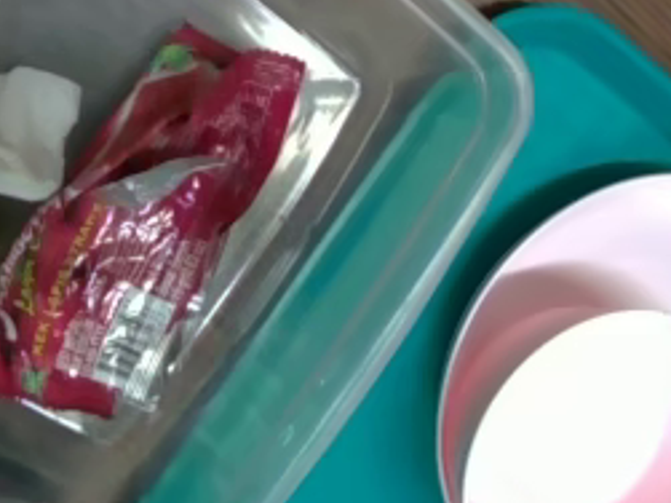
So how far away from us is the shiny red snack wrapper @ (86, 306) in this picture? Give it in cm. 25.5 centimeters.
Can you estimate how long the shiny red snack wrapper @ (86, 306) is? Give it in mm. 126 millimeters.
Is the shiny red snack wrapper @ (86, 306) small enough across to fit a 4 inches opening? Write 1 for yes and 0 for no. 1
